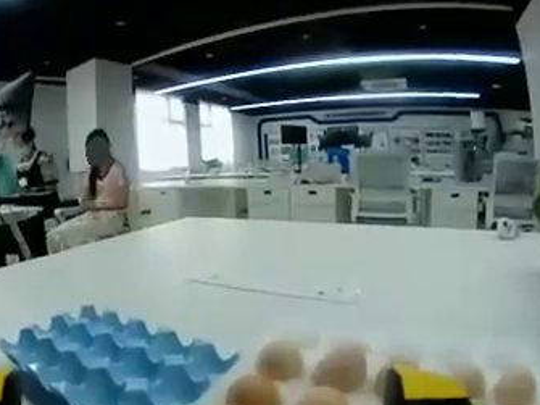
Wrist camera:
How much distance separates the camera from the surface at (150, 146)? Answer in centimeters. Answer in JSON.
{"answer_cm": 551.3}
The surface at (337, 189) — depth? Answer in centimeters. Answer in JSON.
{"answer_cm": 264.4}
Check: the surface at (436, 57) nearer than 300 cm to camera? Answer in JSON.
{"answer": false}
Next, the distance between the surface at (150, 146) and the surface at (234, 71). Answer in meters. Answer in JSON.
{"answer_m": 1.917}
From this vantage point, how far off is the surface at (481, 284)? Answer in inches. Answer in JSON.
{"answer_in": 19.5}
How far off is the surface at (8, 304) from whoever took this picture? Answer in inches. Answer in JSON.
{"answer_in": 16.4}
